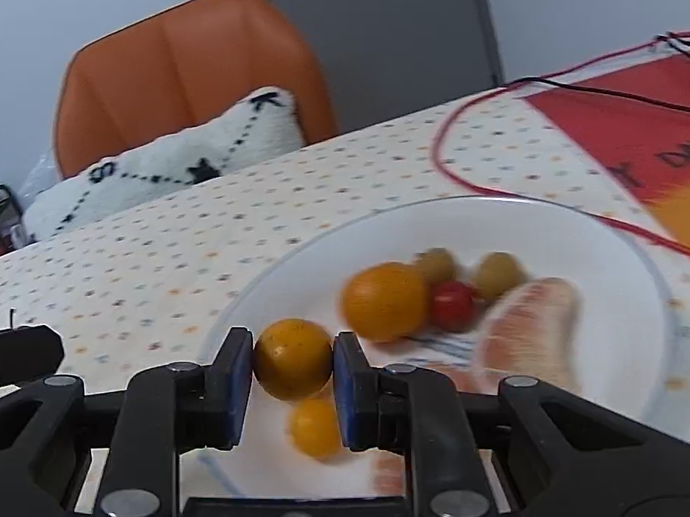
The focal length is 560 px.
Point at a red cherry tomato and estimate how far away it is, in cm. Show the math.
Position in the image: (454, 308)
Edges: (452, 281), (452, 331)
Size in pixels = 331 - 281 = 50 px
Real size ~ 2.4 cm
Depth = focal length * real size / size in pixels = 560 * 2.4 / 50 = 26.9 cm
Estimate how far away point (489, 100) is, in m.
0.52
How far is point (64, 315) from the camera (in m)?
0.41
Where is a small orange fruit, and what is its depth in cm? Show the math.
Position in the image: (383, 301)
Edges: (343, 316), (428, 288)
Size in pixels = sqrt((428 - 343)**2 + (316 - 288)**2) = 89 px
Real size ~ 4.2 cm
Depth = focal length * real size / size in pixels = 560 * 4.2 / 89 = 26.4 cm
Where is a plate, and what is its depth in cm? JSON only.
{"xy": [621, 345], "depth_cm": 19.5}
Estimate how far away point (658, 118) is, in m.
0.38
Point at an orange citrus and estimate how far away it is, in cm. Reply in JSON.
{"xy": [311, 420], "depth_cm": 21.6}
